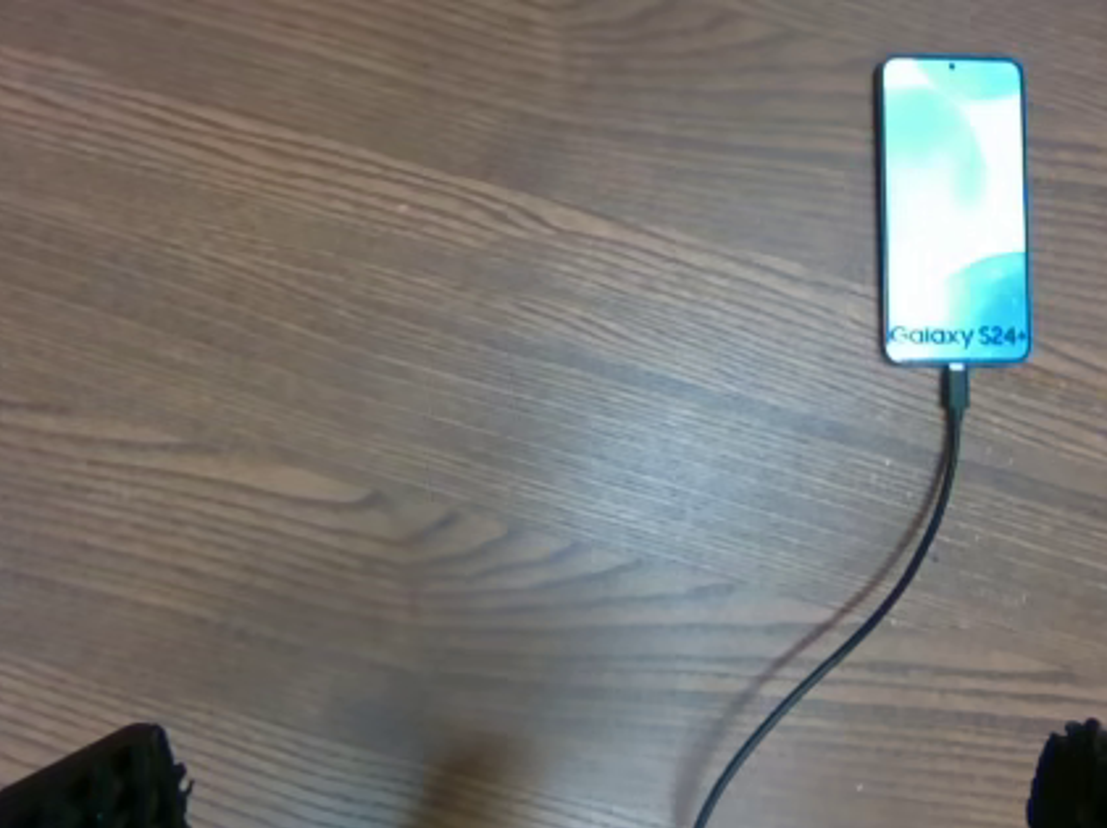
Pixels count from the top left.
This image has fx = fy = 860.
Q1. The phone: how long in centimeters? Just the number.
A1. 15.6

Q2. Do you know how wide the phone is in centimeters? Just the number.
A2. 7.5

